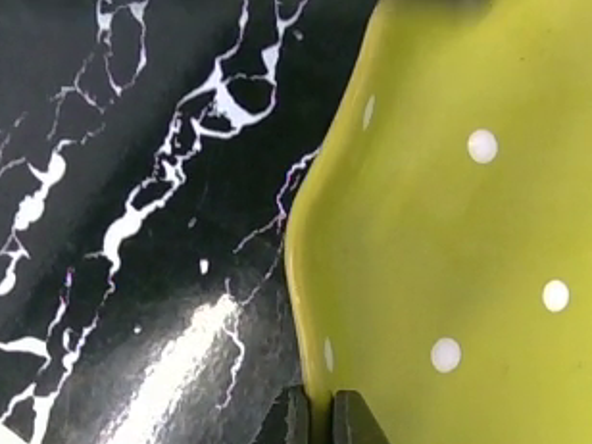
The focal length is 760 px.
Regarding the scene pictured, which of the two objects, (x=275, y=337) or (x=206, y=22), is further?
(x=206, y=22)

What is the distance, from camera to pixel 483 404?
16.1 centimetres

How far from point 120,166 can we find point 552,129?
0.147 meters

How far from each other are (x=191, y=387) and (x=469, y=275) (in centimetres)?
11.3

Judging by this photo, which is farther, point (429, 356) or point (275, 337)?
point (275, 337)

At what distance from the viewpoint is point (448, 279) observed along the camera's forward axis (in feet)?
0.534

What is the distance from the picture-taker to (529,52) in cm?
17.4

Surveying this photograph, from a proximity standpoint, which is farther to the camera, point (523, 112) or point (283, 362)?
point (283, 362)

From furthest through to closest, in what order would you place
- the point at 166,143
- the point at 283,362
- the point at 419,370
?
the point at 166,143 > the point at 283,362 > the point at 419,370

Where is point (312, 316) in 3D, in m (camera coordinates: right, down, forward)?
(0.003, 0.018, 0.144)

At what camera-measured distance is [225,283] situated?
0.247m

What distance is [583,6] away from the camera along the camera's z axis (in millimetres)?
179

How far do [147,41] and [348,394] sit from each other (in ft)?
0.568

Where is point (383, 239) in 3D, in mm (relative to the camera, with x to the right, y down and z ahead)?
(19, 4, 159)

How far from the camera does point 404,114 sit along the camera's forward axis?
6.41 inches

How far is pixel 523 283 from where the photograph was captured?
6.60 inches

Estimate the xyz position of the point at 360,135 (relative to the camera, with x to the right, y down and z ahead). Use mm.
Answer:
(13, -17, 156)

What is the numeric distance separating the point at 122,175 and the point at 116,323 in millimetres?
50

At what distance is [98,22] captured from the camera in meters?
0.275

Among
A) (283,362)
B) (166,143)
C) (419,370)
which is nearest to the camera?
(419,370)

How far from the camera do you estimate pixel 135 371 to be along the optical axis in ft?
0.804

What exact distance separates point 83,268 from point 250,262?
0.187 feet

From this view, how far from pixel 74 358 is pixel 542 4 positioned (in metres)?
0.177
